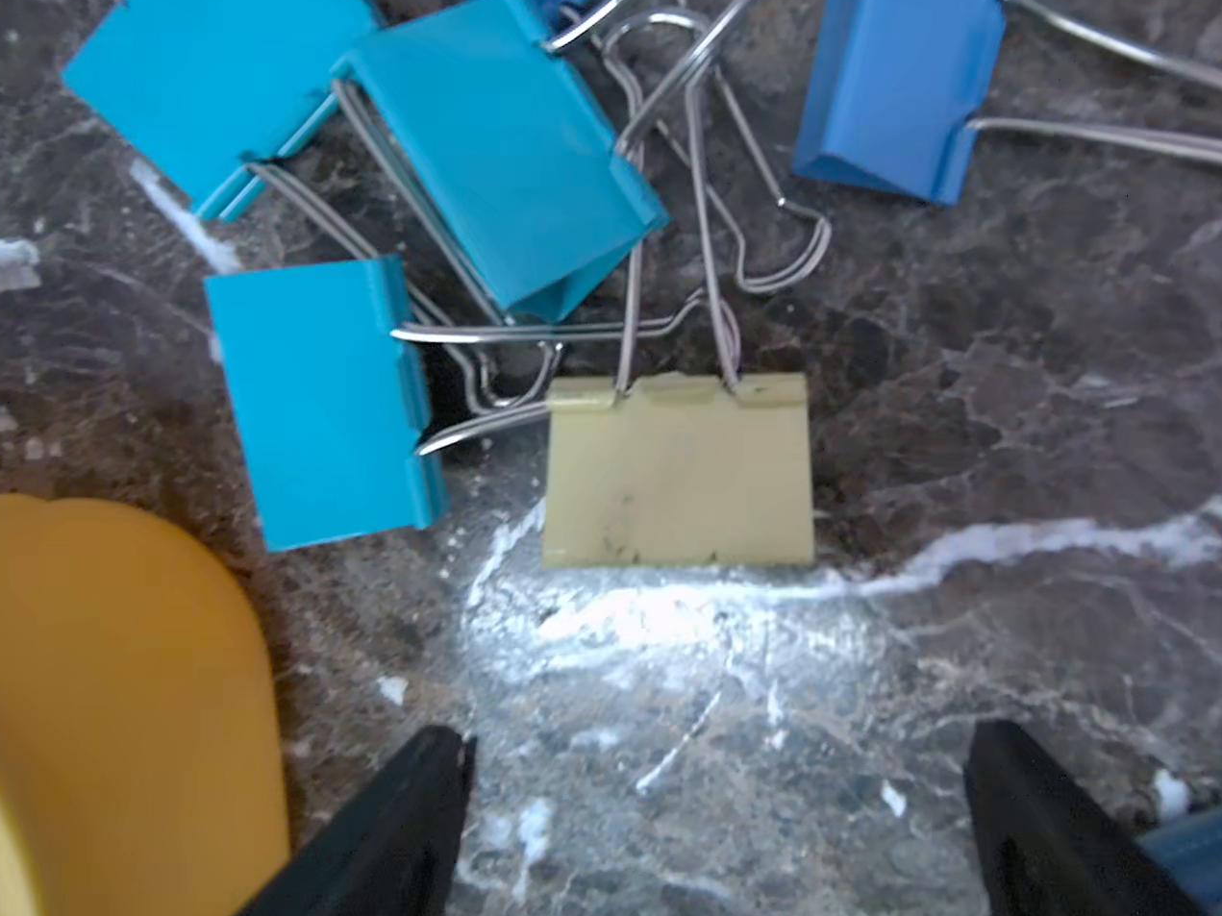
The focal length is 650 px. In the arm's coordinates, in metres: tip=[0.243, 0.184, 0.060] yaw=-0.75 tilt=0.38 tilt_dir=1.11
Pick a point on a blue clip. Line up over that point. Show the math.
Blue clip: pixel (206, 63)
Where the gripper would land: (736, 611)
Error right in the picture ≈ -0.098 m
Error up in the picture ≈ 0.103 m
Picture right, in the arm's axes = (cos(yaw), sin(yaw)) = (cos(-0.75), sin(-0.75)) = (0.732, -0.682)
Picture up, in the arm's axes = (-sin(yaw), cos(yaw)) = (0.682, 0.732)
Move = error right * picture right + error up * picture up = -0.098 * (0.732, -0.682) + 0.103 * (0.682, 0.732) = (-0.001, 0.142) m
Target = tip + move = (0.243, 0.184) + (-0.001, 0.142) = (0.242, 0.326) m
Distance to move = sqrt((-0.001)^2 + 0.142^2) = 0.142 m
Lined up before the move (within 0.02 m)? 0.142 >= 0.02, so no
